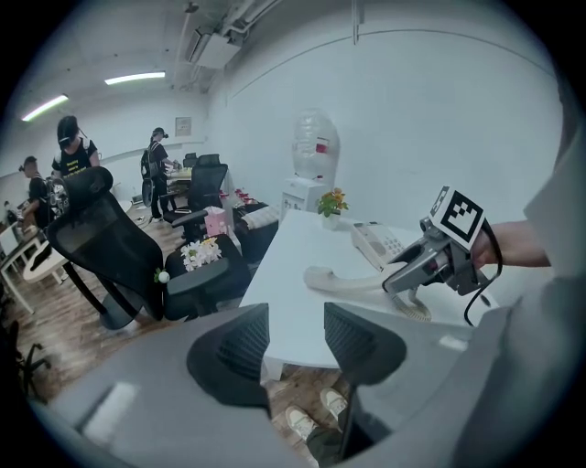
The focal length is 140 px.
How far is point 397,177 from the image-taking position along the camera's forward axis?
2.322 feet

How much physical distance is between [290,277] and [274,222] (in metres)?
0.993

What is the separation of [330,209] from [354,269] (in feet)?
0.744

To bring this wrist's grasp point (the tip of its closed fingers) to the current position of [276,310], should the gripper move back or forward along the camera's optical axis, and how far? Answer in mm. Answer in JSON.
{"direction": "forward", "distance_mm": 120}

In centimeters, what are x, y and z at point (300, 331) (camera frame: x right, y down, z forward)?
(0.9, 15.7, 20.1)

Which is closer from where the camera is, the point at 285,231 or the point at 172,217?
the point at 285,231

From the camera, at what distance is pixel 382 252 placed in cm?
34.9

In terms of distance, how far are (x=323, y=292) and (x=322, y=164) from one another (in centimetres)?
92.3

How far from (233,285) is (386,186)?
42.55 inches

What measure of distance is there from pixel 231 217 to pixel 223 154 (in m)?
1.939

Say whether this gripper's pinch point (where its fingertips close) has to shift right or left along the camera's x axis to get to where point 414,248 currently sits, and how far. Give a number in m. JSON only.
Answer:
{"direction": "right", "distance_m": 0.218}

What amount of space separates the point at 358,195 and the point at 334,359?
1.000 metres

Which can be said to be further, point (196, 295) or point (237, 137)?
point (237, 137)

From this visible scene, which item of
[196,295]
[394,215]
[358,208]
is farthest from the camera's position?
[358,208]

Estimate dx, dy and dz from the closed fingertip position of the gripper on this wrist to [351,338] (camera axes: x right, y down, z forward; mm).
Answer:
(28, 13, -37)

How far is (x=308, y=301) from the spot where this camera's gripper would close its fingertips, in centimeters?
16.3

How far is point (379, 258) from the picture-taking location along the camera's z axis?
1.091 ft

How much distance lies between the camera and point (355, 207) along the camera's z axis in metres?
0.982

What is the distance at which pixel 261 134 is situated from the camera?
1.489 meters

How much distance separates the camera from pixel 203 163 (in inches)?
57.65

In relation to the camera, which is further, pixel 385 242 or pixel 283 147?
pixel 283 147

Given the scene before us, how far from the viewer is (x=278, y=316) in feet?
0.722

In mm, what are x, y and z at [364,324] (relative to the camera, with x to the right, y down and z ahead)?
(40, 51, 66)

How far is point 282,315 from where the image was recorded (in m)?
0.222

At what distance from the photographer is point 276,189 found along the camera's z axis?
1.584 m

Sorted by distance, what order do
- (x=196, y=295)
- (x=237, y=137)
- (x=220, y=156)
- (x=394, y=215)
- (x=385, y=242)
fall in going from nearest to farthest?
1. (x=385, y=242)
2. (x=196, y=295)
3. (x=394, y=215)
4. (x=237, y=137)
5. (x=220, y=156)

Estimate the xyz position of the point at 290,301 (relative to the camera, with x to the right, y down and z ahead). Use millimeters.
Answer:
(-8, 126, 251)
